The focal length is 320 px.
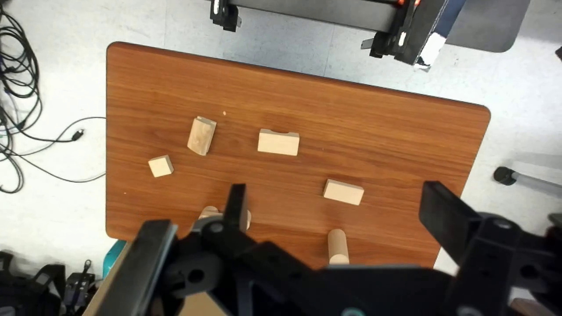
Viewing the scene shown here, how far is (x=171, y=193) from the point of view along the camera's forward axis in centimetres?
55.8

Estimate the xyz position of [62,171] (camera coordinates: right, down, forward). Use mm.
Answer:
(-934, 53, 1374)

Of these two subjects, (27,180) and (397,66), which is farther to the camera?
(27,180)

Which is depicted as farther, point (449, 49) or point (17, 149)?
point (17, 149)

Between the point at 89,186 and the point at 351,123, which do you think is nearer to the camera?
the point at 351,123

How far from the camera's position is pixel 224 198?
55.6 cm

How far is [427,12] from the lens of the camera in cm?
45.3

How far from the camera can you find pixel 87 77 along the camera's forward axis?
49.14 inches

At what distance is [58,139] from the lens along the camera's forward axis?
1328 mm

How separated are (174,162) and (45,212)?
1281 millimetres

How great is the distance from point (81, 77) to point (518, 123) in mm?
1718

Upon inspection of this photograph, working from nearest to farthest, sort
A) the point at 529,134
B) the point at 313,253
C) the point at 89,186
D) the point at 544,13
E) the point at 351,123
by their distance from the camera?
the point at 351,123 → the point at 313,253 → the point at 544,13 → the point at 529,134 → the point at 89,186

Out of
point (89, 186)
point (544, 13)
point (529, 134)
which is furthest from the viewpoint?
point (89, 186)

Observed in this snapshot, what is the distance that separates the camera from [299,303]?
7.4cm

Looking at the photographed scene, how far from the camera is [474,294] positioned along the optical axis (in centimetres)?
7.5

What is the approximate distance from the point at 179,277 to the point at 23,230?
5.946ft

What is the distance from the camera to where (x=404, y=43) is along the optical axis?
1.461ft

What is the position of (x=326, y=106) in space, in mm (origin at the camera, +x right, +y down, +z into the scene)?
(70, -81, 498)

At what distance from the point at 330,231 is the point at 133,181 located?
0.352m

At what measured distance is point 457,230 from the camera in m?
0.131

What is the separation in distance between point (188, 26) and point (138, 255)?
124.3cm

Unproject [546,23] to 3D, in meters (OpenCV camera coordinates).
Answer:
(0.939, -0.479, 1.143)

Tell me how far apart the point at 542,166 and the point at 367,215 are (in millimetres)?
1202
